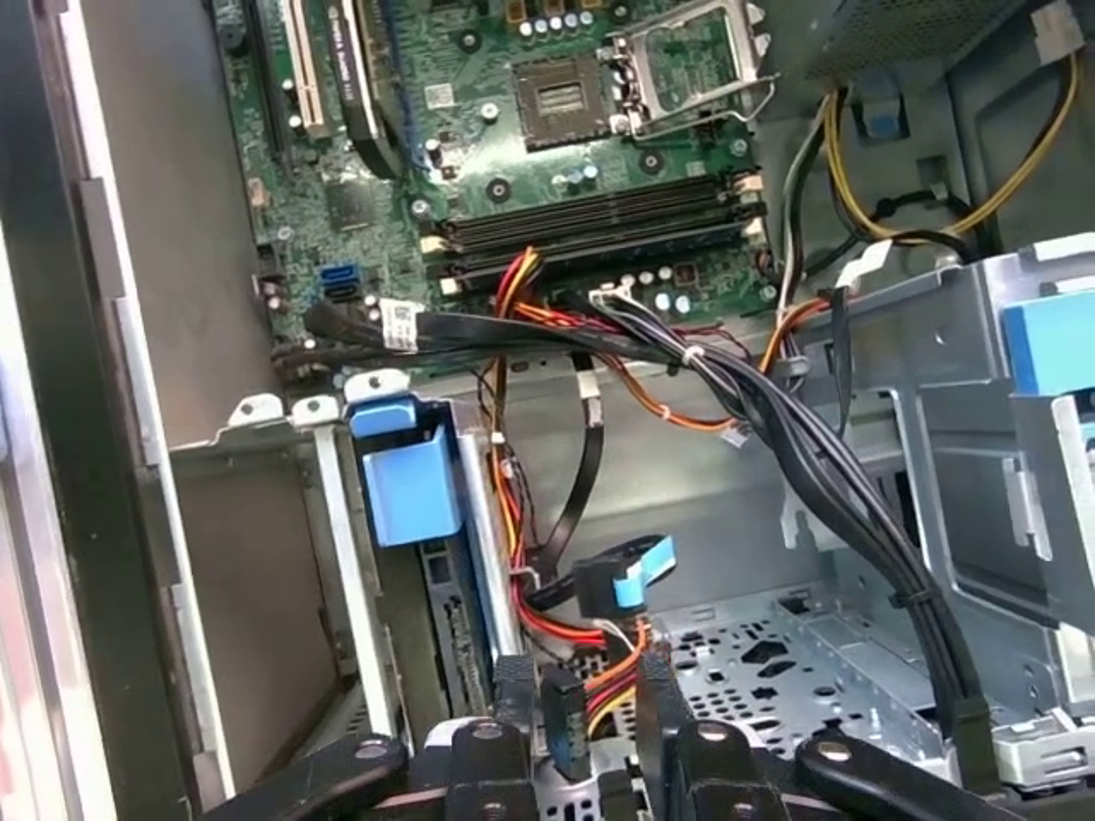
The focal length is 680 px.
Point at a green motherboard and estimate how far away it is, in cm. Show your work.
Position in the image: (507, 153)
Endpoints: (245, 171), (751, 149)
Size in pixels = √((751 - 245)² + (171 - 149)²) = 506 px
Physical size ≈ 24.4 cm
Distance = focal length × physical size / size in pixels = 680 × 24.4 / 506 = 32.8 cm
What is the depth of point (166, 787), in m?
0.170
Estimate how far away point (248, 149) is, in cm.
32.6
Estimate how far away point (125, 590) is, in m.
0.170
